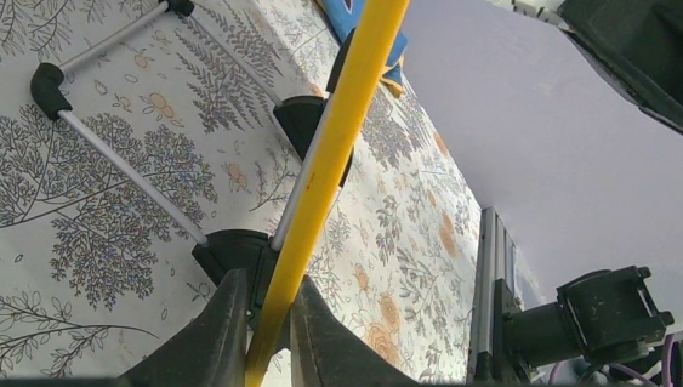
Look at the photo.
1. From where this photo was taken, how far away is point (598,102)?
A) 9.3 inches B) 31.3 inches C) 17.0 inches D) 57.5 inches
B
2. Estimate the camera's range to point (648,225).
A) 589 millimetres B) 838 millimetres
B
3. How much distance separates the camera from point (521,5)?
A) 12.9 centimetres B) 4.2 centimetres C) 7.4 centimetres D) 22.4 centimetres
D
